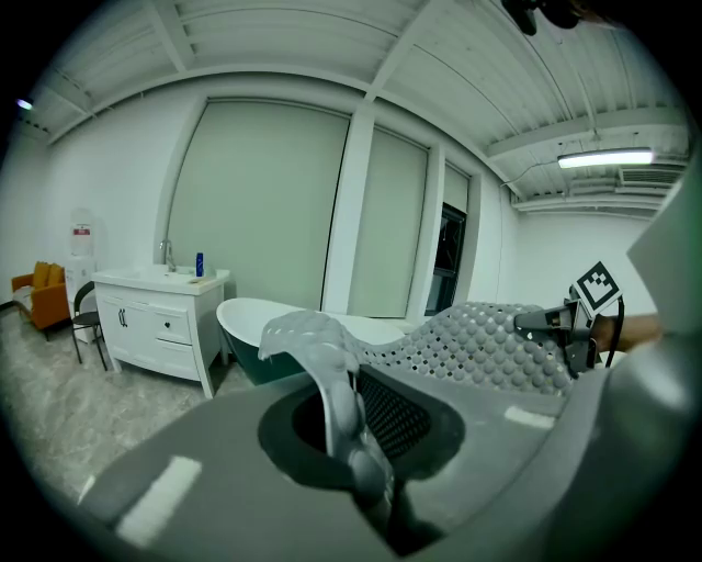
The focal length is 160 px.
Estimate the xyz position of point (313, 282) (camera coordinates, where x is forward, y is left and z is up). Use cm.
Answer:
(148.6, 36.5, 0.3)

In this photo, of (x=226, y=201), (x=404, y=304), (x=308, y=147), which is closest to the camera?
(x=226, y=201)

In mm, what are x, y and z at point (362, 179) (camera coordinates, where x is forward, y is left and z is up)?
(1298, -80, 897)

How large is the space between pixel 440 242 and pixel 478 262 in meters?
0.586

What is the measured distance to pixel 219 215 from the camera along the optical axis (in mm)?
1118

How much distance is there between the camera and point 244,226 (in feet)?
3.958

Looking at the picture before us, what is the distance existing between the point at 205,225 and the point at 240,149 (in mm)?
741

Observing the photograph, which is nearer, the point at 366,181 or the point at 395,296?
the point at 366,181

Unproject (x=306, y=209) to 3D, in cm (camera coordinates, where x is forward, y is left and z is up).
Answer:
(136.2, 41.1, 65.2)

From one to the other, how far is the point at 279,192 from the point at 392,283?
4.585 feet

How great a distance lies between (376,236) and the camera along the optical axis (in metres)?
1.585

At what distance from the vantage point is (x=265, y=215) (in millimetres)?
1255

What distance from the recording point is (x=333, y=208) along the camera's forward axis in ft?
4.700

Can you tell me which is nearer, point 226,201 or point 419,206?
point 226,201

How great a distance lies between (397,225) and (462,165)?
1341 mm

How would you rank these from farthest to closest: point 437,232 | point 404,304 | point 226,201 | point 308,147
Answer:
point 404,304, point 437,232, point 308,147, point 226,201

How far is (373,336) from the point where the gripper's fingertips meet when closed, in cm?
134.5

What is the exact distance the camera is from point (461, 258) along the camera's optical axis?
2.026 meters

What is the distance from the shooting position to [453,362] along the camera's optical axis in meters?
0.271

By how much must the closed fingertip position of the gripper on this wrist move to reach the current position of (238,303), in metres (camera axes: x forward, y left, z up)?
(0.850, 0.761, -0.081)

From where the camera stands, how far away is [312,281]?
58.25 inches

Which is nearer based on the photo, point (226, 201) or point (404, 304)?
point (226, 201)

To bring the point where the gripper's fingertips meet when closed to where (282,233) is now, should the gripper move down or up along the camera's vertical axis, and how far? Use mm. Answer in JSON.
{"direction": "up", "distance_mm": 480}

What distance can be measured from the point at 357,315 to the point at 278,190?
1386 millimetres

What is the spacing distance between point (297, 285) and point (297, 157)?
46.61 inches

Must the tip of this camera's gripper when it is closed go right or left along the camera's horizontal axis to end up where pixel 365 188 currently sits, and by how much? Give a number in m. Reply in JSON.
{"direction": "right", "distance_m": 0.113}

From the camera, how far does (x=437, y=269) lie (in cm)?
204.0
